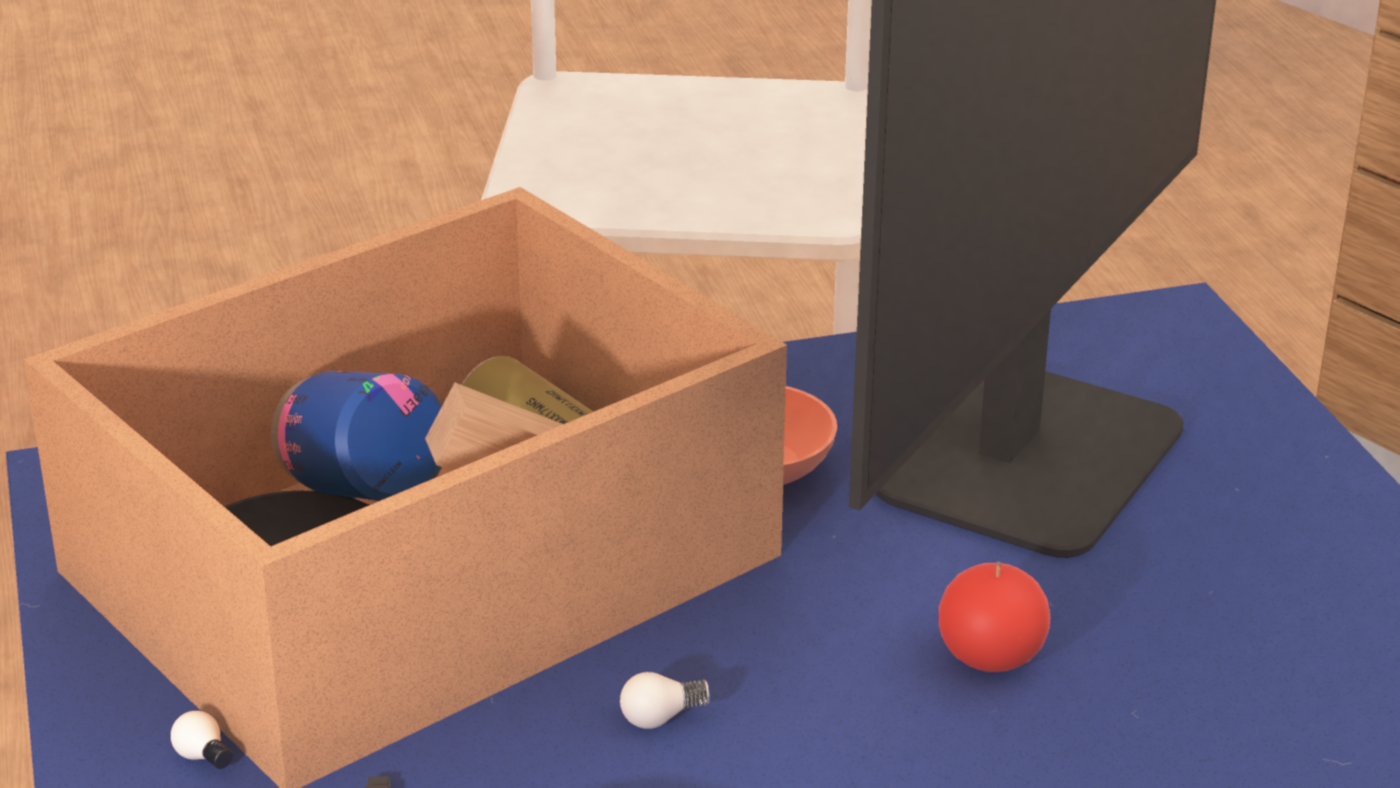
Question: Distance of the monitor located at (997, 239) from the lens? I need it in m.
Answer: Its depth is about 1.61 m.

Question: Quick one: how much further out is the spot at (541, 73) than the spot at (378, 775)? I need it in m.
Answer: Looks like 1.47 m.

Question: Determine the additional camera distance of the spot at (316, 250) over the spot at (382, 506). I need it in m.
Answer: The spot at (316, 250) sits 2.12 m further back.

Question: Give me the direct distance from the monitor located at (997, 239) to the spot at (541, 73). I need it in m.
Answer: They're about 1.44 m apart.

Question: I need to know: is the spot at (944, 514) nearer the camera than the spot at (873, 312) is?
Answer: no

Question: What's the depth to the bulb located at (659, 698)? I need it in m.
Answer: It's roughly 1.53 m from the lens.

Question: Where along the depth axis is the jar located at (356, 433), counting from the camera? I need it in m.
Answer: About 1.61 m from the camera.

